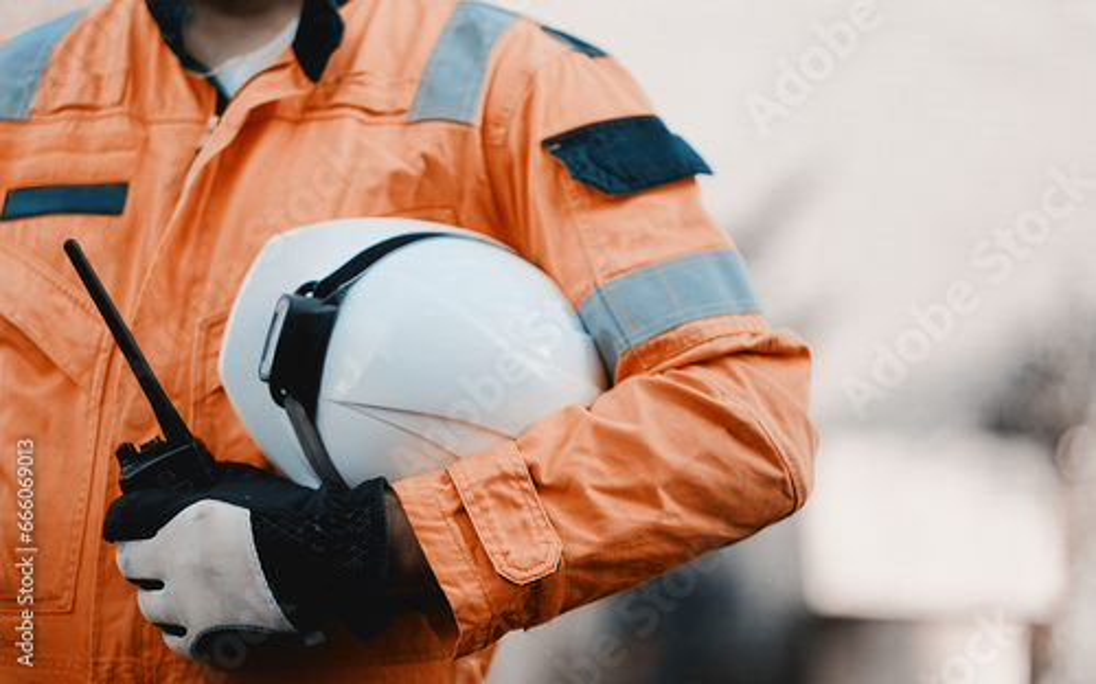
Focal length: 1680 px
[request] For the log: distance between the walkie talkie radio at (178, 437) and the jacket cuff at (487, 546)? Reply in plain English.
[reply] A string stretched from the walkie talkie radio at (178, 437) to the jacket cuff at (487, 546) would measure 8.8 inches.
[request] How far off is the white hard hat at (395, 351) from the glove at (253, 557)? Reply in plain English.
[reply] The glove at (253, 557) and the white hard hat at (395, 351) are 6.7 inches apart.
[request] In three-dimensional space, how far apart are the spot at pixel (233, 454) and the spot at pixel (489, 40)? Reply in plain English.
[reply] Taking depth into account, the spot at pixel (233, 454) and the spot at pixel (489, 40) are 14.3 inches apart.
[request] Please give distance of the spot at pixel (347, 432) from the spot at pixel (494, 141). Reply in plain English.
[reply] The 3D distance between the spot at pixel (347, 432) and the spot at pixel (494, 141) comes to 9.7 inches.
